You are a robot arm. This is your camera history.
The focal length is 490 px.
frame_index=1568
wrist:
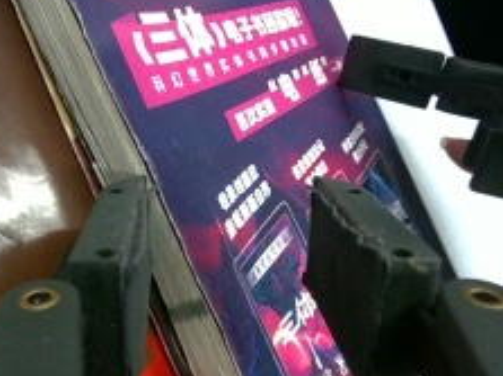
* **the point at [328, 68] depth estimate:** 10 inches
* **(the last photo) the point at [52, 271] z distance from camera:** 4 inches
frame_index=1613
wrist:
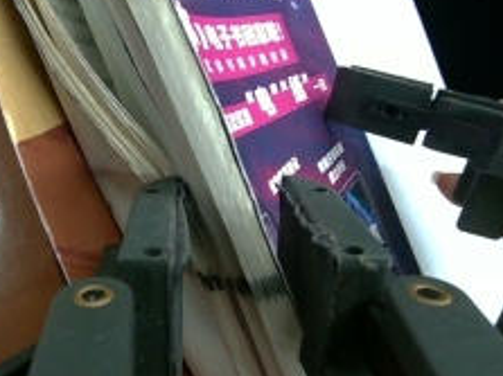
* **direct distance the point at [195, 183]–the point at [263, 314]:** 1 inch
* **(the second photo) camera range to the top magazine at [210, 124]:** 4 inches
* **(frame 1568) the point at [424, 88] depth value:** 8 inches
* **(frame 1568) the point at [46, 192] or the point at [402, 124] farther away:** The point at [402, 124]
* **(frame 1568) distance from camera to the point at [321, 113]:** 9 inches
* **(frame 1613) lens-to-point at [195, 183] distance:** 4 inches
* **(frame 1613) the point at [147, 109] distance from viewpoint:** 4 inches
